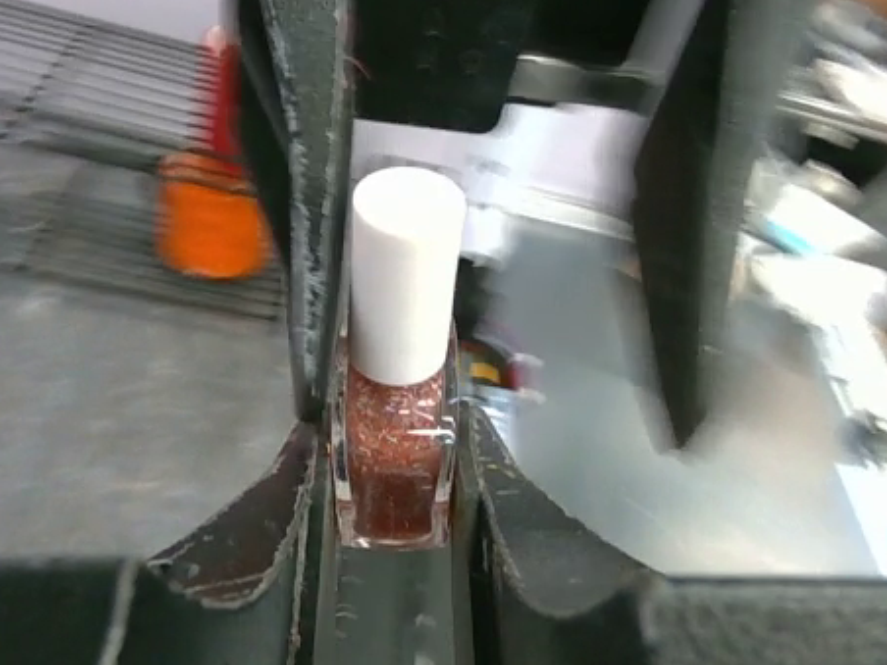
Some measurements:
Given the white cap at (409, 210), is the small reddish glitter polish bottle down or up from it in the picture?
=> Down.
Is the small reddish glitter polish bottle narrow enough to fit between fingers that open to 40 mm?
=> Yes.
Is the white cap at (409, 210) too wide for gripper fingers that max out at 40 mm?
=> No.
